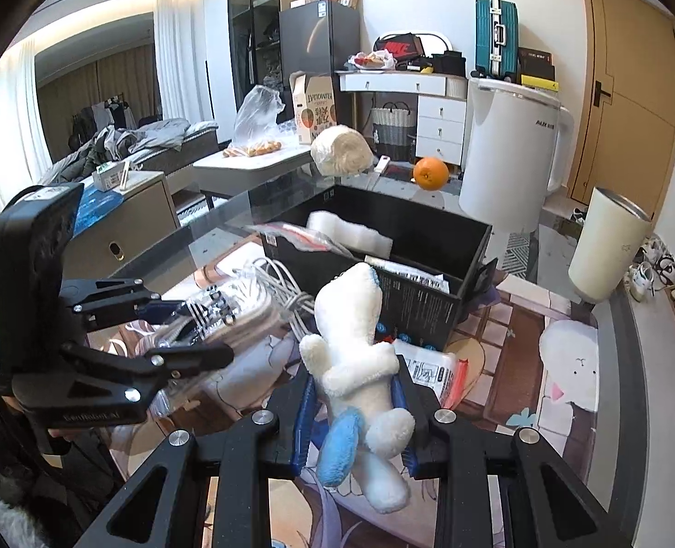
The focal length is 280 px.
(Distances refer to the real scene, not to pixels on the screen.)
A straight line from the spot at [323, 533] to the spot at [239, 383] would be 0.127 m long.
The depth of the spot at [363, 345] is 0.109 m.
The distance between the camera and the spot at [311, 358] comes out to 0.103 m.
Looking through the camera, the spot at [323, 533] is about 0.110 m away.
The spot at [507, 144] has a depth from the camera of 0.305 m.
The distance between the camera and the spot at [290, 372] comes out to 0.205 m.
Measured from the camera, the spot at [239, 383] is 0.197 m away.
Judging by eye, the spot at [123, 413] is 0.092 m from the camera.
